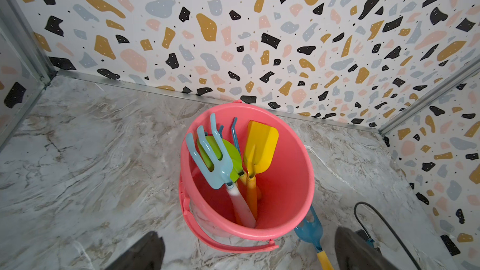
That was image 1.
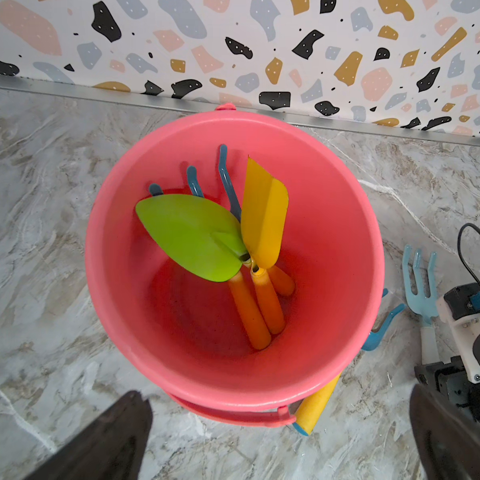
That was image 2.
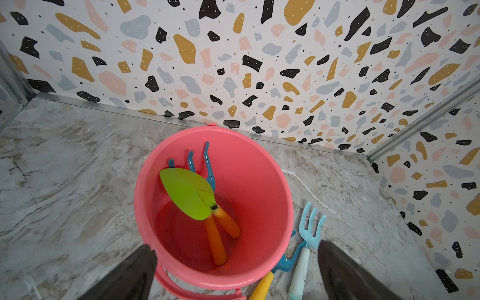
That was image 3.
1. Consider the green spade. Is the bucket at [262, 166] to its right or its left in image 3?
right
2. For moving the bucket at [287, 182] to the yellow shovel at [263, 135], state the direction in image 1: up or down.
up
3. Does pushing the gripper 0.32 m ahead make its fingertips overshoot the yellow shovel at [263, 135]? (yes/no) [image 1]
yes
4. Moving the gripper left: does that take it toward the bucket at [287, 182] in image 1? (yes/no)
no
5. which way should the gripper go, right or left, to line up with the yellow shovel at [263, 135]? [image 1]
right
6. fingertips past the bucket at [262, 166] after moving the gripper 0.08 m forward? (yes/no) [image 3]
no
